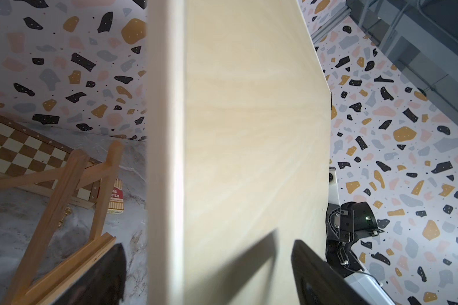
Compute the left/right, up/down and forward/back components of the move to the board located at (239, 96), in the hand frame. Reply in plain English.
Move 10 millimeters right, 70 millimeters up and 5 millimeters forward.

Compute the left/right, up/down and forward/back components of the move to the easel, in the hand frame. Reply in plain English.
Move 261 millimeters left, 219 millimeters down and 92 millimeters forward.

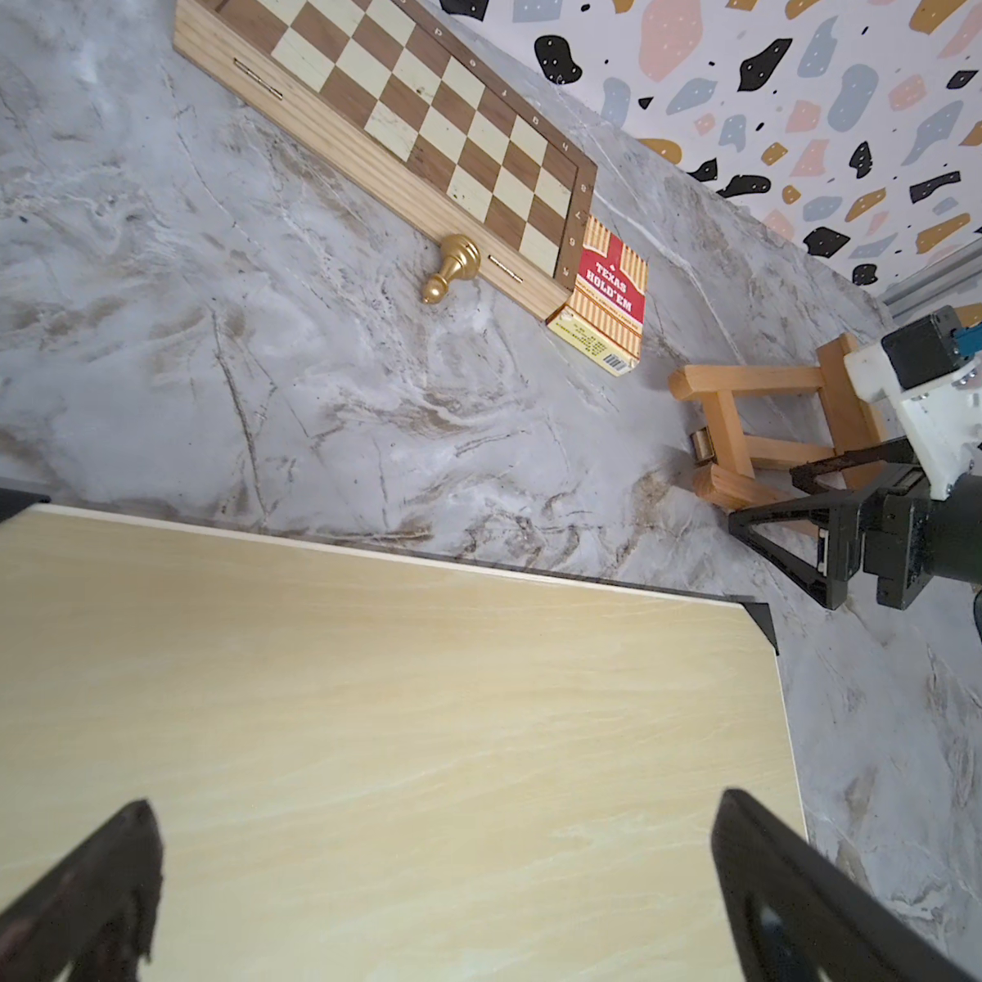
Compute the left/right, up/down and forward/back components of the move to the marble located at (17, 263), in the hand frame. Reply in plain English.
Move 162 millimeters left, 73 millimeters up and 166 millimeters forward.

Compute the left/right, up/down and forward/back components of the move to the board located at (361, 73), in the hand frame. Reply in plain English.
Move 42 millimeters left, 150 millimeters up and 293 millimeters forward.

